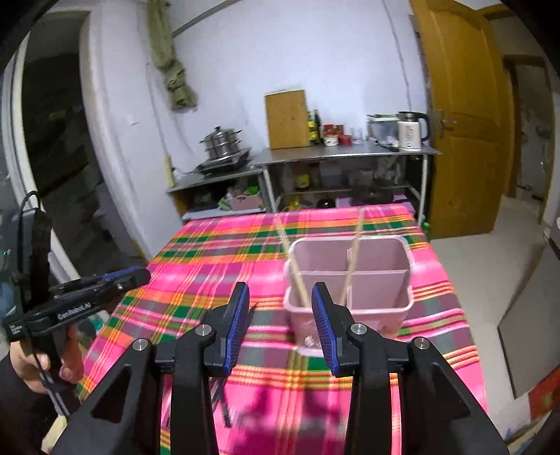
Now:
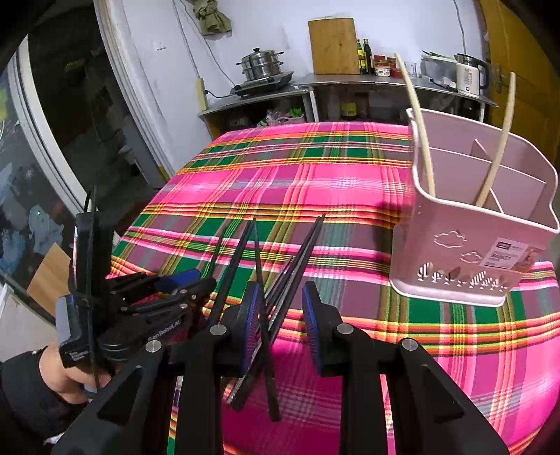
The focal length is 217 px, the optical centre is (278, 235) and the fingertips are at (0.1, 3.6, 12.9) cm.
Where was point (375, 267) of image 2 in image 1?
[286, 338]
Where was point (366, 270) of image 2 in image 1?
[281, 340]
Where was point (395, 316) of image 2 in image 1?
[297, 367]
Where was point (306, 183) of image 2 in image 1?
[247, 278]
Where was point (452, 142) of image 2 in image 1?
[329, 257]
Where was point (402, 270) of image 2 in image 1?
[299, 340]
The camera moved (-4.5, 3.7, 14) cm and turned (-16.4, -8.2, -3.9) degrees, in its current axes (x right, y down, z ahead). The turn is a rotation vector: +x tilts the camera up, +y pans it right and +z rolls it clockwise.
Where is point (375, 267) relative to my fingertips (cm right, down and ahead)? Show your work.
In image 1: (286, 338)
Lens distortion: too large to triangulate
Estimated depth ≈ 20.0 cm
Right of the camera ≈ 9.7 cm
Down from the camera ≈ 3.2 cm
Offset = (right, down, depth) - fingertips = (9.7, 3.2, 20.0) - (0.1, 3.6, 12.9) = (9.6, -0.4, 7.1) cm
Between the fingers? no
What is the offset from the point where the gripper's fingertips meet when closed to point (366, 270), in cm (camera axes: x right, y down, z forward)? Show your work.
In image 1: (281, 340)
Lens distortion: too large to triangulate
Estimated depth ≈ 20.0 cm
Right of the camera ≈ 8.7 cm
Down from the camera ≈ 3.5 cm
Offset = (right, down, depth) - fingertips = (8.7, 3.5, 20.0) - (0.1, 3.6, 12.9) = (8.6, -0.1, 7.1) cm
Between the fingers? no
